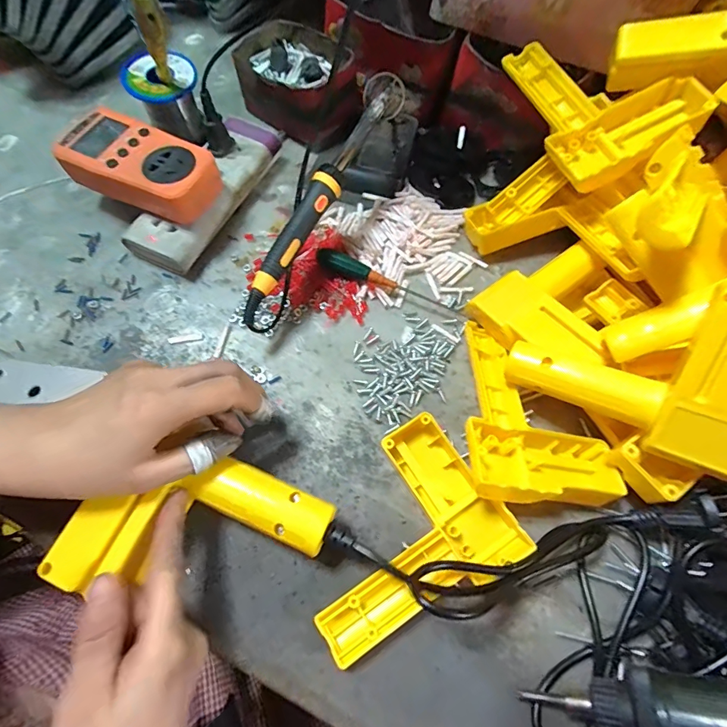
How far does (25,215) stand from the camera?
1.222ft

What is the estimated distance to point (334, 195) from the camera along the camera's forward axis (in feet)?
1.07

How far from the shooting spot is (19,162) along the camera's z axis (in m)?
0.39

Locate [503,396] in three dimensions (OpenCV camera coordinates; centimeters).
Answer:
(10.7, 2.5, 31.3)

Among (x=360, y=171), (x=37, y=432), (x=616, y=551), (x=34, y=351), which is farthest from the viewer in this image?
(x=360, y=171)

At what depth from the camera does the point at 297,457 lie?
0.31 m

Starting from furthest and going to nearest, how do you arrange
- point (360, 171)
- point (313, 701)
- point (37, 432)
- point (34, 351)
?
point (360, 171) → point (34, 351) → point (313, 701) → point (37, 432)

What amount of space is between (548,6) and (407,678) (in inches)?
20.67

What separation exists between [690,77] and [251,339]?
39.7 centimetres

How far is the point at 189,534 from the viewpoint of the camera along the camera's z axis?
281 mm

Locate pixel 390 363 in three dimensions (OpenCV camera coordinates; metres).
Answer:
(0.022, 0.000, 0.339)

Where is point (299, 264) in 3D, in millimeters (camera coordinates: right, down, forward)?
(-57, -88, 364)

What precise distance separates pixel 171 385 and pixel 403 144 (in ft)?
1.11

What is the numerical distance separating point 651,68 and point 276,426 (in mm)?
400

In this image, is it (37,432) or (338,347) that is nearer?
(37,432)

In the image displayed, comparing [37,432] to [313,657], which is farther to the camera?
[313,657]

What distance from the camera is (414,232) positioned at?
0.39m

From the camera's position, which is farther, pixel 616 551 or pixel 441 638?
pixel 616 551

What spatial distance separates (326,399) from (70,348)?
21.1 centimetres

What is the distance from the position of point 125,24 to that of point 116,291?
296mm

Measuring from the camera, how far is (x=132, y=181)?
321 mm

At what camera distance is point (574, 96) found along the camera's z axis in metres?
0.34

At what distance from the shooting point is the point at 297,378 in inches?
13.13
